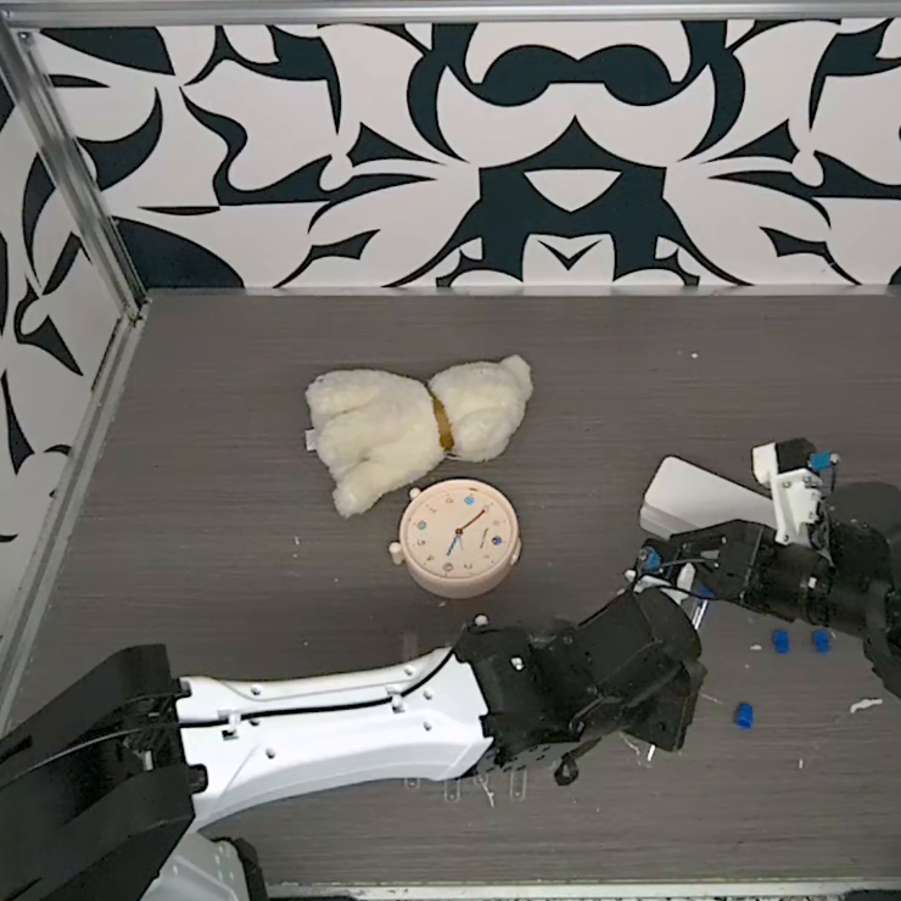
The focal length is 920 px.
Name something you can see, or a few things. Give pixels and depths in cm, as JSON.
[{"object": "cream plush dog toy", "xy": [373, 431], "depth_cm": 96.4}, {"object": "white rectangular box", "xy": [680, 497], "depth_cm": 98.8}, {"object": "pink round alarm clock", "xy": [459, 536], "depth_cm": 96.9}]
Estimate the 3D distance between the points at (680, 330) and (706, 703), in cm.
53.1
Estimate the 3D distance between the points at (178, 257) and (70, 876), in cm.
93.1
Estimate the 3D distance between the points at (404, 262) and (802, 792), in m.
0.788
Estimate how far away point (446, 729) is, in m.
0.530
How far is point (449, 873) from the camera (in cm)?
80.3
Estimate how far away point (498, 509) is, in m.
0.990
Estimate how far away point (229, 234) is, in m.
1.196
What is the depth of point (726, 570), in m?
0.745
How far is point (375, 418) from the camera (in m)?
0.970
